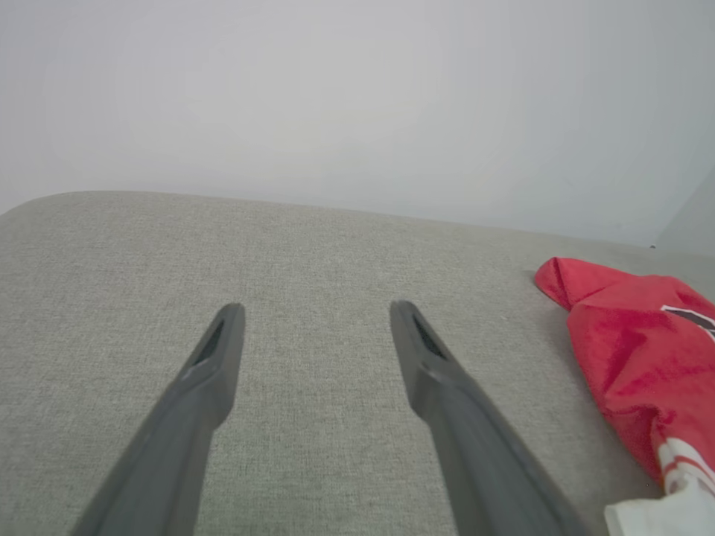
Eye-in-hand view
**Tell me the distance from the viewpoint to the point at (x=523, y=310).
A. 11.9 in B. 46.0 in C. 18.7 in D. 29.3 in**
A.

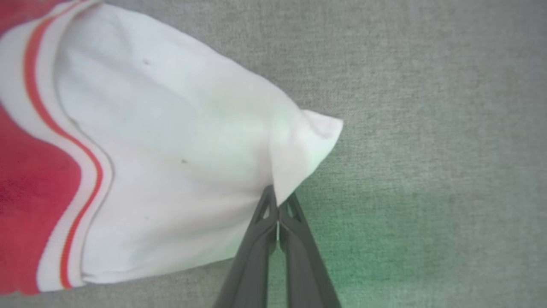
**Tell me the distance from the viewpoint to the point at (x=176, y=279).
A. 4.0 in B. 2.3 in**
A.

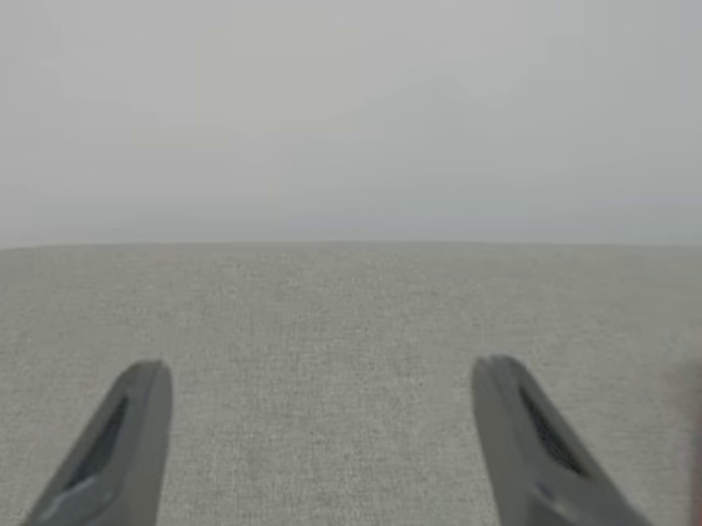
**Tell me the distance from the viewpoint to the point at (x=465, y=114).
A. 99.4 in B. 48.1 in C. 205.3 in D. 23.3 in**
D.

